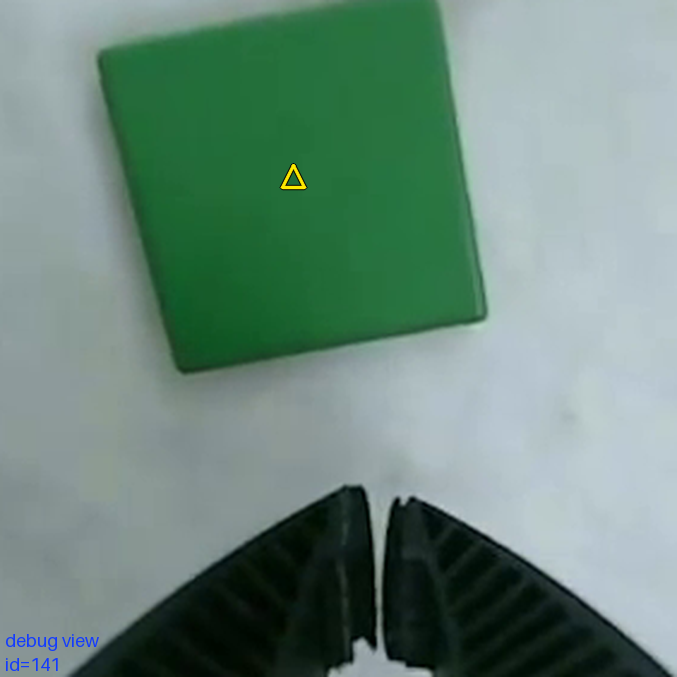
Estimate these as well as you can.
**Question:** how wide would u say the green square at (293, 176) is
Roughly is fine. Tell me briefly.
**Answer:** It measures about 4cm.

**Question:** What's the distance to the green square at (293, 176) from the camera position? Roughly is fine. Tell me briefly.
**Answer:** 11cm, roughly.

